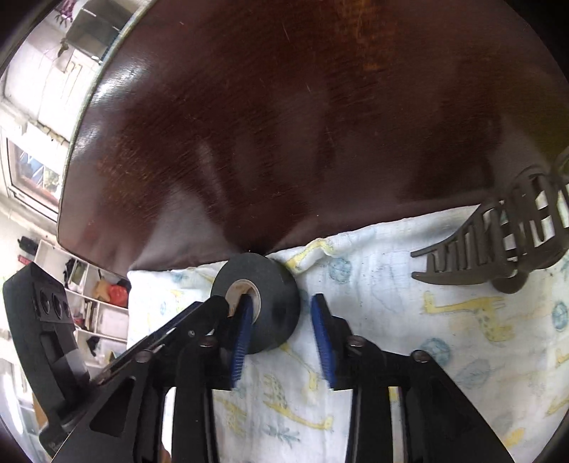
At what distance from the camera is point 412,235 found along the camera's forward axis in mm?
107

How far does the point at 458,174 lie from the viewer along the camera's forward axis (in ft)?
0.231

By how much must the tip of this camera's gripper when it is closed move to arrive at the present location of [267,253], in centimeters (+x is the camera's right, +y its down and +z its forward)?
(-1.3, -2.9, 2.7)

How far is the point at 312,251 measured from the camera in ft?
0.422

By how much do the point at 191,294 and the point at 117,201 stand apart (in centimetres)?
11.9

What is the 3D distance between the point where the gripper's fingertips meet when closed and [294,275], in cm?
2.4

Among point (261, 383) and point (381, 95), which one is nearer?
point (381, 95)

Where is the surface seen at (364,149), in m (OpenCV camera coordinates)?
(0.030, -0.034, 0.071)

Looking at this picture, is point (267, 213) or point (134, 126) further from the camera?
point (267, 213)

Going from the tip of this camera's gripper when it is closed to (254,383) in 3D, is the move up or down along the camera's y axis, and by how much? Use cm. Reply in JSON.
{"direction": "down", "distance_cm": 6.5}

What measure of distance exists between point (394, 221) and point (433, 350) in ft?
0.247

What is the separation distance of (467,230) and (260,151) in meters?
0.105

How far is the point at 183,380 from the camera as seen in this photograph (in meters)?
0.051

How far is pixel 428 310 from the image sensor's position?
0.319ft

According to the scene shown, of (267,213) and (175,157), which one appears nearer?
(175,157)

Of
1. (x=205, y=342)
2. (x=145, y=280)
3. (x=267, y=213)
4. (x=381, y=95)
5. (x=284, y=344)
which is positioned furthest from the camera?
(x=145, y=280)

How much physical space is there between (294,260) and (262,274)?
0.073ft

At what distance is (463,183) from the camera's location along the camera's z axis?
2.94 inches

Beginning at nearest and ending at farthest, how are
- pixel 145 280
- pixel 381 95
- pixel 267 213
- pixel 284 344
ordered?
pixel 381 95 < pixel 267 213 < pixel 284 344 < pixel 145 280

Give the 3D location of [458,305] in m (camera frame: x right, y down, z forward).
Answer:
(0.096, 0.034, 0.088)

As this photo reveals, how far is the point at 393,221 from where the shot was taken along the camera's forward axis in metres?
0.109

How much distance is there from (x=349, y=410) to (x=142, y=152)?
0.171 m

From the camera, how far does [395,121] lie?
0.057 meters

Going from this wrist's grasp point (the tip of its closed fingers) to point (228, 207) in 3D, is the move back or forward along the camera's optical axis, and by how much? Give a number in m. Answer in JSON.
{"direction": "back", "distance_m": 0.018}

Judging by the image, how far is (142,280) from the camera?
0.778 ft

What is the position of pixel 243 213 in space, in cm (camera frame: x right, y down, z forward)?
(-2.1, -1.6, 11.5)
